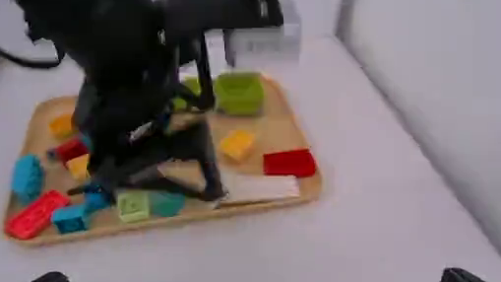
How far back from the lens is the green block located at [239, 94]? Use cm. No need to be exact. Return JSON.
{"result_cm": 60}

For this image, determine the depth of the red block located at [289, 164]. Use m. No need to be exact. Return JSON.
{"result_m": 0.50}

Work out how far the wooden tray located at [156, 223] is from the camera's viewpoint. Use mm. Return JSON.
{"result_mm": 441}

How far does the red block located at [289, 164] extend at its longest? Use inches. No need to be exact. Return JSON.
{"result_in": 3}

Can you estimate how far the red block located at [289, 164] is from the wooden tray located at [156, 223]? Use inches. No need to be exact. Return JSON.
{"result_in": 7}

